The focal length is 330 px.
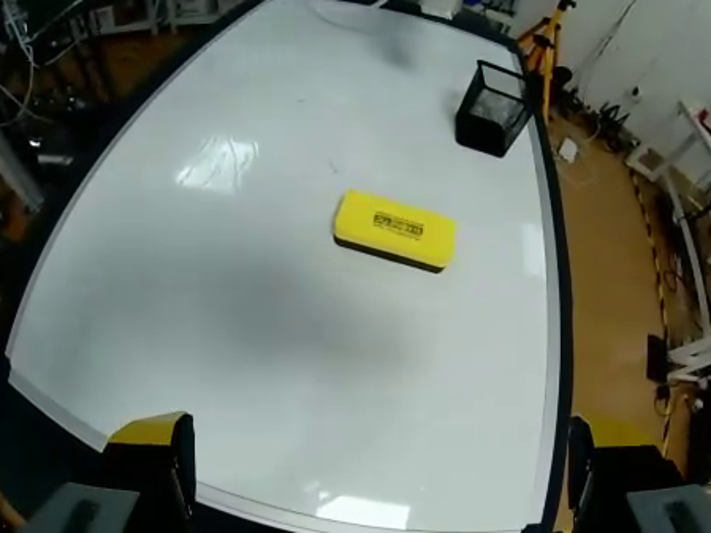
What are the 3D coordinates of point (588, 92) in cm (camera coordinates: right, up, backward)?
(180.2, 141.3, -190.0)

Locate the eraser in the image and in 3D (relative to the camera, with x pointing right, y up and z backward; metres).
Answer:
(393,231), at (0.034, 0.031, -0.295)

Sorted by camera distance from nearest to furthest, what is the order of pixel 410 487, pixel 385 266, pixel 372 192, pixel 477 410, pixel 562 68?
pixel 410 487
pixel 477 410
pixel 385 266
pixel 372 192
pixel 562 68

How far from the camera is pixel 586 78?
1.81m

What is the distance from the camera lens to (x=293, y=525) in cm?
19.9

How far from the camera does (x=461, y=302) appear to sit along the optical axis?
0.984 ft

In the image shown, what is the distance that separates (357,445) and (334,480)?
3.4 centimetres

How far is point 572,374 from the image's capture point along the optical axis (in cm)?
28.1

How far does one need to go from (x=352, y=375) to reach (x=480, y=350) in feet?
0.39

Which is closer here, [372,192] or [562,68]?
[372,192]

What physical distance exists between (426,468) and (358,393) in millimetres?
86

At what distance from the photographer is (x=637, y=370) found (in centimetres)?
111.7

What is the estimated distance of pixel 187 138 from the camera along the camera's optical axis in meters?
0.35

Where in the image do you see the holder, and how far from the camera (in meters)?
[493, 108], 0.340 meters

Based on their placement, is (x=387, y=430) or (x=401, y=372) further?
(x=401, y=372)

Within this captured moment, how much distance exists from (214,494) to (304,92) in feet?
1.53

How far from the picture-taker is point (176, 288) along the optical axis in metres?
0.27

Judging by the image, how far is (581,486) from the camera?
0.06 meters

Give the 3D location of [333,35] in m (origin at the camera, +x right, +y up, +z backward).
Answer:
(-0.049, 0.420, -0.501)
